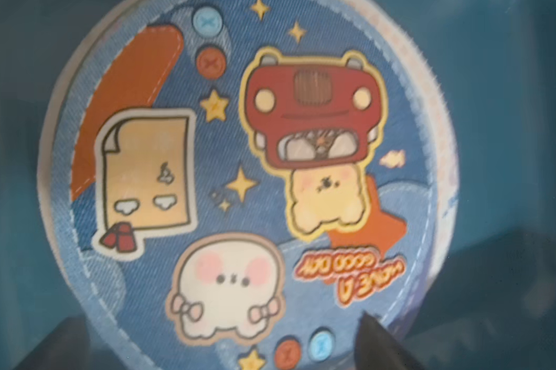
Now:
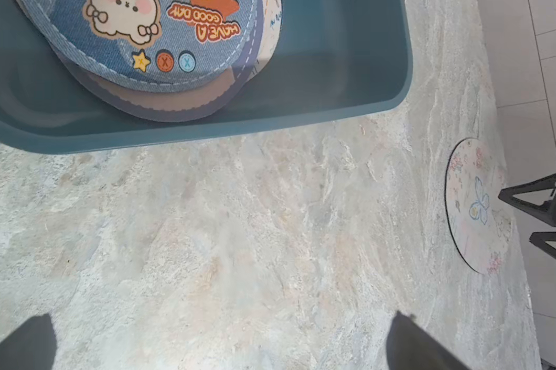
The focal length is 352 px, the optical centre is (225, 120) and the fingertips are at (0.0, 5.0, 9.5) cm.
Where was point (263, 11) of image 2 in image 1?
[437, 211]
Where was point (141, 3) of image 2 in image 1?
[255, 269]
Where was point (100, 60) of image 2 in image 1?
out of view
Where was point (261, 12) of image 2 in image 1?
[435, 215]
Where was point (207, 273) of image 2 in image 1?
out of view
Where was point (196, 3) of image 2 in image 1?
[340, 243]
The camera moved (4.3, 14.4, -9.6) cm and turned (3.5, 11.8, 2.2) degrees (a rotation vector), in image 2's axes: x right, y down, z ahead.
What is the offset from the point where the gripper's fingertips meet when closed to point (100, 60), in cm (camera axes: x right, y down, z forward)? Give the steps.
Match in image 1: out of view, so can't triangulate
Estimated depth ≈ 22.6 cm
Right of the camera ≈ -8.0 cm
Down from the camera ≈ -3.6 cm
Offset = (right, down, depth) - fingertips = (-8.0, -3.6, 22.6) - (0.0, 5.0, 9.5) = (-8.0, -8.6, 13.1) cm
Between the fingers? no
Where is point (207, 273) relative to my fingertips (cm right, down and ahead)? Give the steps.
Match in image 1: out of view, so can't triangulate
Estimated depth ≈ 26.6 cm
Right of the camera ≈ -1.4 cm
Down from the camera ≈ 10.8 cm
Offset = (right, down, depth) - fingertips = (-1.4, 10.8, 26.6) - (0.0, 5.0, 9.5) = (-1.4, 5.8, 17.1) cm
Between the fingers? no
